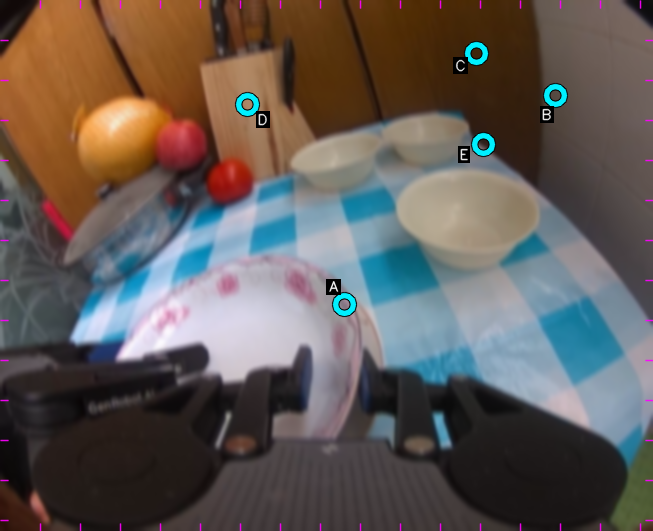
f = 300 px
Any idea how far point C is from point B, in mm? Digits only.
194
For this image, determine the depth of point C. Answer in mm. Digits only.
383
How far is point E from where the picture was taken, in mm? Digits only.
525
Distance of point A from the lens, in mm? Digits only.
150
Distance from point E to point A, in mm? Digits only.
574
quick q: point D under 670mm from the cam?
Yes
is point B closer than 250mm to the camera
No
